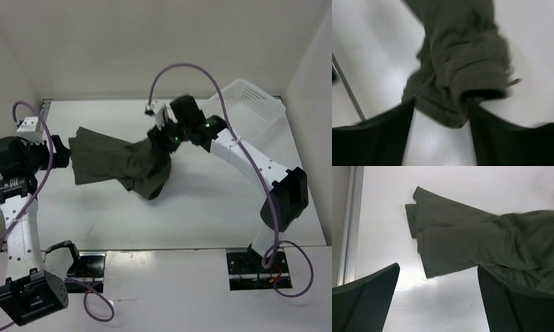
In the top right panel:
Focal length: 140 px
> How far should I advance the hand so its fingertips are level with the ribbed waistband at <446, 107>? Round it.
Estimated 5 centimetres.
